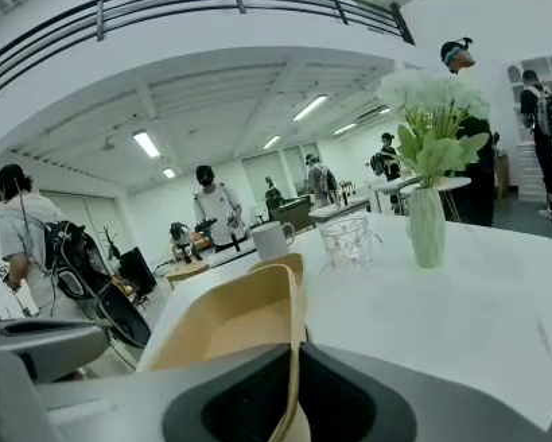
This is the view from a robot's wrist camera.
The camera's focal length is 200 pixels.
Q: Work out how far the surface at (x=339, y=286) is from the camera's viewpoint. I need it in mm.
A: 315 mm
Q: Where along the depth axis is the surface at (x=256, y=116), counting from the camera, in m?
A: 4.055 m
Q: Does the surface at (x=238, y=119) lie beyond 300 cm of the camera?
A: yes
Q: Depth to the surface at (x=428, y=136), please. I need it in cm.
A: 20.8 cm
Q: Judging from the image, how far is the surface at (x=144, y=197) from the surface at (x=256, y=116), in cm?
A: 347.4 cm
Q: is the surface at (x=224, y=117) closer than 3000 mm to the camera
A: no
